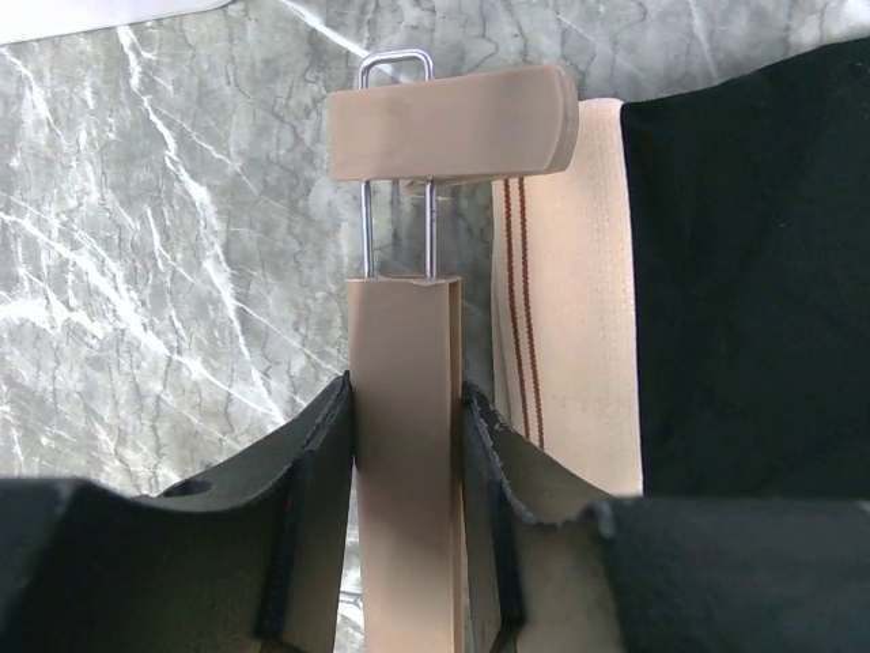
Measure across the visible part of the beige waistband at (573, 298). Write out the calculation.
Physical span ≈ 3.6 cm
Edges: (492, 302), (632, 296)
Span in pixels = √((632 - 492)² + (302 - 296)²) = 140 px
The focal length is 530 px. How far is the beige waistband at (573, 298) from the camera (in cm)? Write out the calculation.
Depth = focal length · physical span / span in pixels = 530 · 3.6 / 140 = 13.6 cm
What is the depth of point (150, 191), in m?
0.160
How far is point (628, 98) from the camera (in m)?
0.136
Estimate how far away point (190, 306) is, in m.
0.163
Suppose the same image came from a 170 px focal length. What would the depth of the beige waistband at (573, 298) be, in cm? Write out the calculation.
Depth = focal length · physical span / span in pixels = 170 · 3.6 / 140 = 4.4 cm
